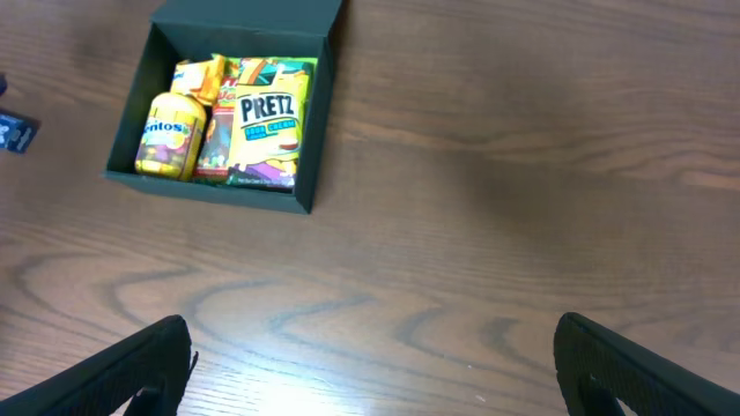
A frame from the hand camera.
[request] side-to-side offset of the lid located at (304, 22) from fingertips
(Unit: inches)
[reply] Just about 2.8 inches left.
[request] What is the depth value of the lid located at (304, 22), in inches?
[reply] Roughly 16.0 inches.
[request] To get the tool pointing straight at the box located at (232, 28), which way do I go and by how much, in inches?
[reply] 5.8 inches left and 3.1 inches up, then it's aligned.
[request] Which one, up or down in the camera frame, makes the tool point straight at the lid located at (304, 22)?
[reply] Up, toward the lid located at (304, 22).
